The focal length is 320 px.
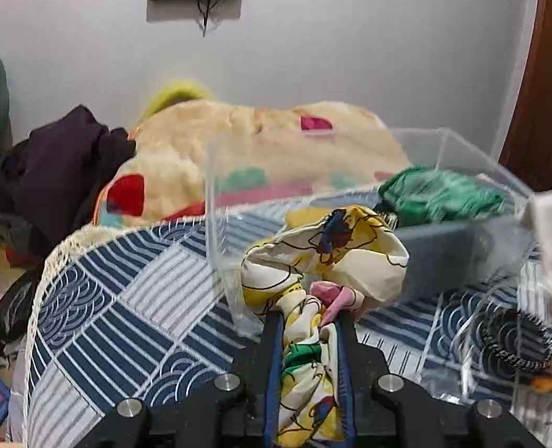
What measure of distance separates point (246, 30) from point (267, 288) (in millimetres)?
1437

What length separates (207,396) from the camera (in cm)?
7.2

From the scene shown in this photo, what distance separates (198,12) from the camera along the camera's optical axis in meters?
1.145

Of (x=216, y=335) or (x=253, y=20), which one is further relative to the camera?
(x=253, y=20)

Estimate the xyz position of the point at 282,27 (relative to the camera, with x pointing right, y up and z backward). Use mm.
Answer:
(5, 890, -1266)

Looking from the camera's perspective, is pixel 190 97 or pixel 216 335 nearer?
pixel 216 335

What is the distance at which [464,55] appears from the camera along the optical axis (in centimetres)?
150.0

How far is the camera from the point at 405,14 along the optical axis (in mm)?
1315

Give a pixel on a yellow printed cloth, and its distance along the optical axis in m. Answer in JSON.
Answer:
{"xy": [326, 253], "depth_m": 0.121}

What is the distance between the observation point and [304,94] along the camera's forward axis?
1.488m

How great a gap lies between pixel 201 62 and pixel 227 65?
11.8cm

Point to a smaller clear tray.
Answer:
[496, 382]

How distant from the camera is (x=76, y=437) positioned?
0.448 ft

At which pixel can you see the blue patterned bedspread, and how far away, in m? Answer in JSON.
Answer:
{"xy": [121, 321], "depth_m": 0.210}

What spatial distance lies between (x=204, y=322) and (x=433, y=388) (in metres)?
0.155

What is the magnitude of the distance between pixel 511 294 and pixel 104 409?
31.4 centimetres

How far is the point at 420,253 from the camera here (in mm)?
180

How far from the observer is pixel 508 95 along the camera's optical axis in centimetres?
171.9

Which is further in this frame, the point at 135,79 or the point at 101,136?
the point at 135,79

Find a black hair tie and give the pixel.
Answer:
(515,340)

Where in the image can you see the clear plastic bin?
[226, 195]

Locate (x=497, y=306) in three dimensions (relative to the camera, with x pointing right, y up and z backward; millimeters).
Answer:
(173, -64, -205)
